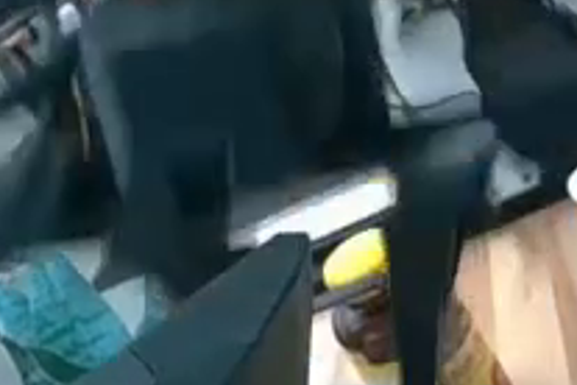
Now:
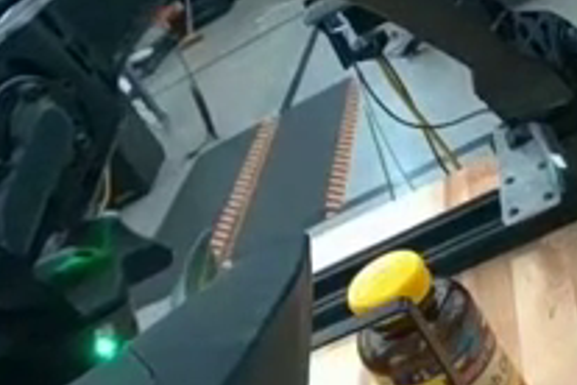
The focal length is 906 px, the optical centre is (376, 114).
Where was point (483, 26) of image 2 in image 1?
moved
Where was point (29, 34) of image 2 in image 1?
moved
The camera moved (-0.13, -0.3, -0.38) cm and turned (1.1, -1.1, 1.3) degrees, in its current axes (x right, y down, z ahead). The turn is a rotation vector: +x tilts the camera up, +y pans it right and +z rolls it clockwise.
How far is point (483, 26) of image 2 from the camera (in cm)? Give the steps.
In image 1: it moved, so can't triangulate
Depth ≈ 58.3 cm
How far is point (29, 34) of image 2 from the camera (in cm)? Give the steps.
In image 1: it moved, so can't triangulate
Depth ≈ 29.3 cm
